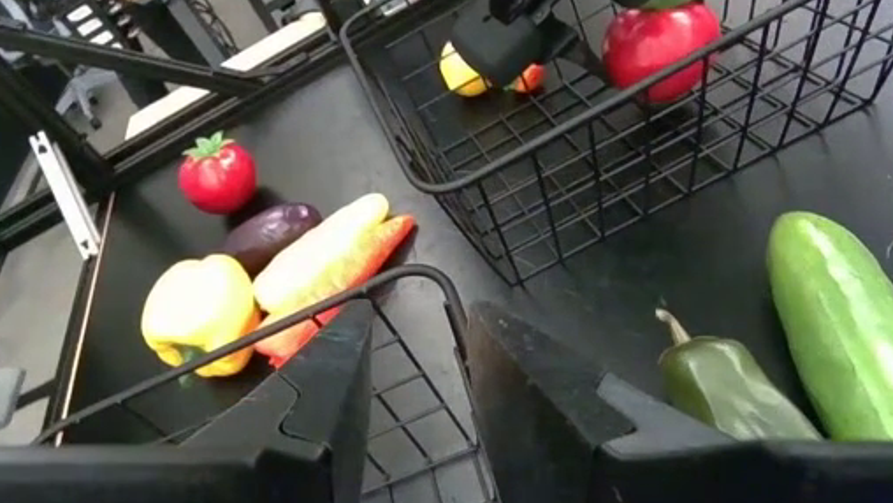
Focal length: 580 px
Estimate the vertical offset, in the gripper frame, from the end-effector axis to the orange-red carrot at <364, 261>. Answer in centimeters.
10.3 centimeters down
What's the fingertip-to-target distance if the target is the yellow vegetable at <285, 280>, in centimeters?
roughly 29.9 centimeters
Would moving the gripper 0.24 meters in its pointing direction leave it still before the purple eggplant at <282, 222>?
yes
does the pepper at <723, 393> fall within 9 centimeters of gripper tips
no
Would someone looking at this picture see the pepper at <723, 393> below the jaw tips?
yes
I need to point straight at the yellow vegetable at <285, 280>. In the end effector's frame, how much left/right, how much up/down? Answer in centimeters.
7.6 centimeters left; 11.5 centimeters down
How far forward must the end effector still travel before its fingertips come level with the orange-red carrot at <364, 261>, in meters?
roughly 0.271 meters
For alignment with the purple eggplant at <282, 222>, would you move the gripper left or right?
left
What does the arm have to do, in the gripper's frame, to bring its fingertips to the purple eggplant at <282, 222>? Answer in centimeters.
8.5 centimeters left; 9.2 centimeters down; 32.0 centimeters forward
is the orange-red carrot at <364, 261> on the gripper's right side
no
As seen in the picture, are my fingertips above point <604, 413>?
yes
